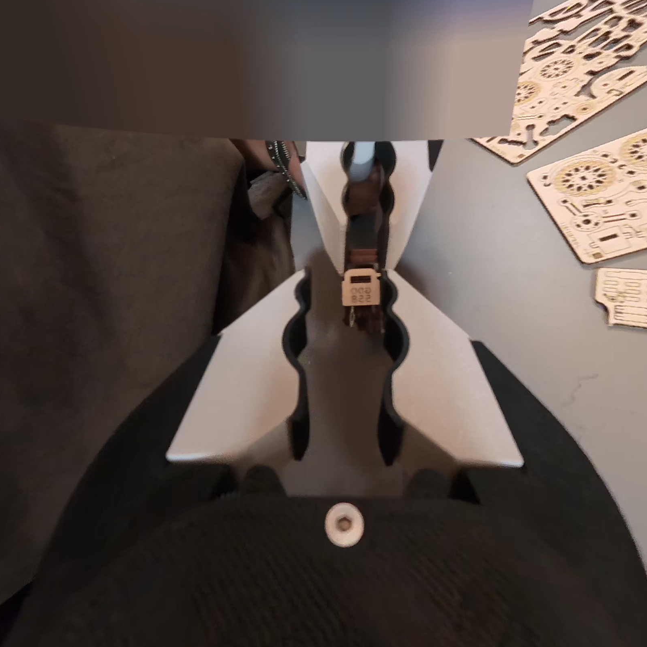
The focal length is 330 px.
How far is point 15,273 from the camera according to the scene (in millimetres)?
132

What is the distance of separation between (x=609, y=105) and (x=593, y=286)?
161 mm

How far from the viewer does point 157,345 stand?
0.19 meters

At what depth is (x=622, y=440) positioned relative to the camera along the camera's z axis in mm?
137

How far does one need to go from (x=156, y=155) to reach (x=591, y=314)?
0.26m

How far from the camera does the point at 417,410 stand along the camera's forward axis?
7.2 cm

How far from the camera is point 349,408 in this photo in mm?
208

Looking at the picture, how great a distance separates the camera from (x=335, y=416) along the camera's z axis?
211 mm

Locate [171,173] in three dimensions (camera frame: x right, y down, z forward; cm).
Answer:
(-9.0, -9.2, 19.7)

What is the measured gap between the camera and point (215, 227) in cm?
22.8

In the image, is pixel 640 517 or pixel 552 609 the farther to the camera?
pixel 640 517

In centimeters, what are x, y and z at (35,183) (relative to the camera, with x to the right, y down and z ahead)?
(-12.3, -6.2, 14.7)

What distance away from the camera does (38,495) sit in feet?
0.52

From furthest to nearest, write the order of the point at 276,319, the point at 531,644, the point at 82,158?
the point at 82,158 > the point at 276,319 > the point at 531,644

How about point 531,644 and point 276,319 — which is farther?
point 276,319

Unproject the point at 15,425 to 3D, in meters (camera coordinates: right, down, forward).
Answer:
(-0.126, 0.041, 0.149)

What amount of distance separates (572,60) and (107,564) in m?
0.41

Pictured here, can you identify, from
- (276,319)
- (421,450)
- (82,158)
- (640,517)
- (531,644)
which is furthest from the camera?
(82,158)

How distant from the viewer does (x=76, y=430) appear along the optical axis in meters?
0.16

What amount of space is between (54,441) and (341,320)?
0.17m

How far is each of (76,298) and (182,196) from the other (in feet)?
0.28

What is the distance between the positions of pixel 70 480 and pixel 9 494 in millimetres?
20
